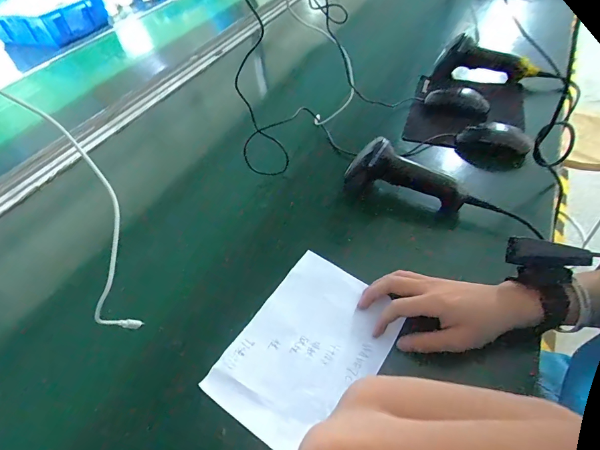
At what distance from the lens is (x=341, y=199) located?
617 millimetres

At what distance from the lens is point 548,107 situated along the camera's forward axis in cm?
72.0

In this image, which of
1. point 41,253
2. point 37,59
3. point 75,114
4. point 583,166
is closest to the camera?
point 583,166

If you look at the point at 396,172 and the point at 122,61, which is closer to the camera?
the point at 396,172

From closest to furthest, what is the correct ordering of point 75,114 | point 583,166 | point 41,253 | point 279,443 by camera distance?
1. point 279,443
2. point 583,166
3. point 75,114
4. point 41,253

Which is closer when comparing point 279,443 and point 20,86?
point 279,443

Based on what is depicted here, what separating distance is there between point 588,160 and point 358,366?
3.627 feet

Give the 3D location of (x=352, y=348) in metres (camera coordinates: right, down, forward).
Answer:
(0.059, 0.137, 0.415)

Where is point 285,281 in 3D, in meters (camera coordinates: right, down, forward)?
(-0.018, 0.073, 0.476)

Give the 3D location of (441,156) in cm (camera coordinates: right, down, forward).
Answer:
(24.3, -11.7, 64.0)

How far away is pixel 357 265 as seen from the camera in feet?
2.25

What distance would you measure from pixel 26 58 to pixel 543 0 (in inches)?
70.54

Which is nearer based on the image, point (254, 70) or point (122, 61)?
point (122, 61)

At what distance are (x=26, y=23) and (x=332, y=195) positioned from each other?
1.17 metres

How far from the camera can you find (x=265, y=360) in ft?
1.35

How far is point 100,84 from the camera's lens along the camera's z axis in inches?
59.72

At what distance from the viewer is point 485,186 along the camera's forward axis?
609 millimetres

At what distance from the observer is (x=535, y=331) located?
1.267 ft

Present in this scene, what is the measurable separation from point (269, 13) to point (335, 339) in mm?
1429

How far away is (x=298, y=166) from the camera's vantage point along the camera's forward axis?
2.028 ft

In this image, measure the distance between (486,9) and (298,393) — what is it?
4.422 feet

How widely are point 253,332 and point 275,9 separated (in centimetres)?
137.4

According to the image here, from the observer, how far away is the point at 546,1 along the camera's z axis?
4.372 ft
